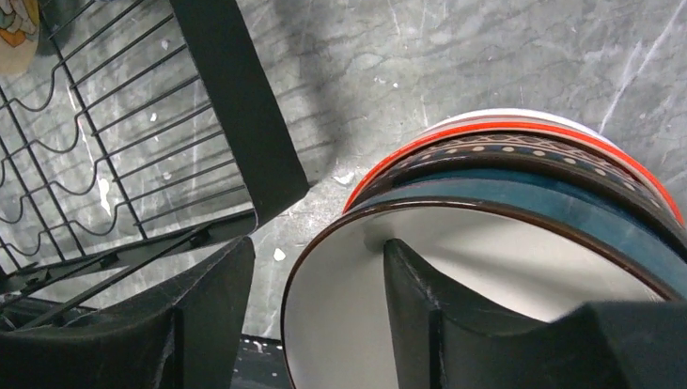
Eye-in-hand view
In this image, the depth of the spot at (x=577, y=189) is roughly 9cm.
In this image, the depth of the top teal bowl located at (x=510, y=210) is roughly 9cm.
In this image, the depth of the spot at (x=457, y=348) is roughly 6cm.
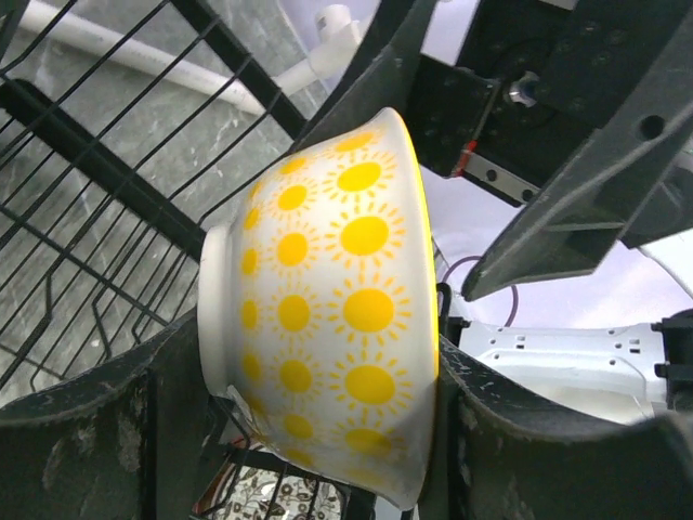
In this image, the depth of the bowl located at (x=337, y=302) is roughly 10cm.
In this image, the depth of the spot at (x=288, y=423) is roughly 11cm.
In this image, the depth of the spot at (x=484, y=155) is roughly 23cm.
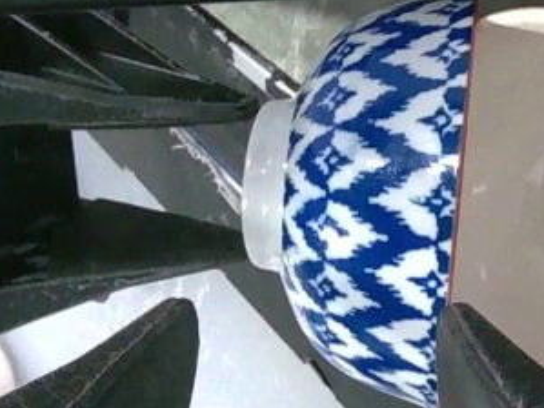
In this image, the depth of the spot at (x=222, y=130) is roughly 39cm.
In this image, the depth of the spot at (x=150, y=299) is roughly 51cm.
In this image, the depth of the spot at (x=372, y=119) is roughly 17cm.
